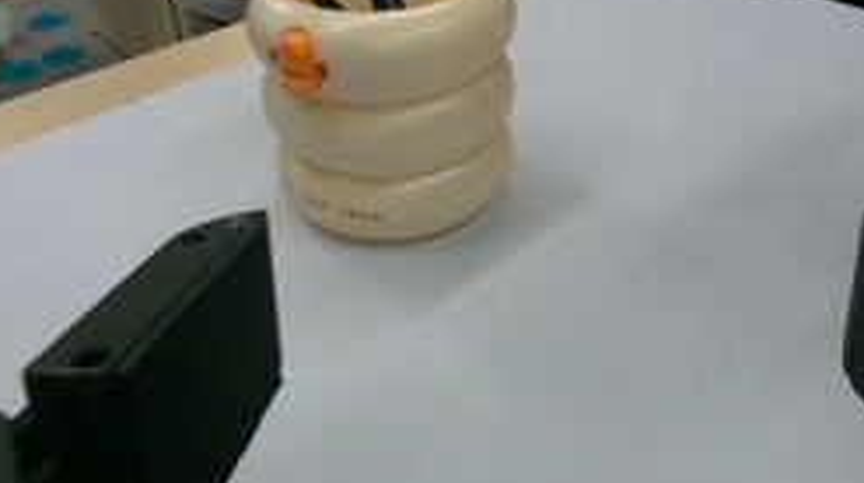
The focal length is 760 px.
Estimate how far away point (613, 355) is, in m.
0.266
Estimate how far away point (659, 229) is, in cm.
32.2
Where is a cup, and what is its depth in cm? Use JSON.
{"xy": [386, 85], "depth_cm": 26.1}
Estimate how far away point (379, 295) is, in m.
0.289
